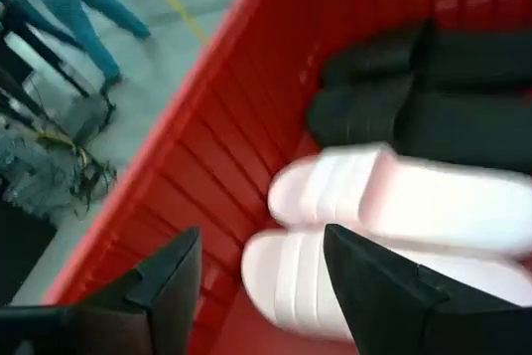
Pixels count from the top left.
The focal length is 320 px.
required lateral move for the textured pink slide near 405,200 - right
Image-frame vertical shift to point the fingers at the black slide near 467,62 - up
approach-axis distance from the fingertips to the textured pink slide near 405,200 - 18.4 cm
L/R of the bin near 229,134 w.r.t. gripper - left
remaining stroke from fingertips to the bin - 22.8 cm
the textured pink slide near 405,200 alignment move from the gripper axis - 15.6 cm right and 6.8 cm down
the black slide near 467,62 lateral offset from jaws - 25.5 cm right
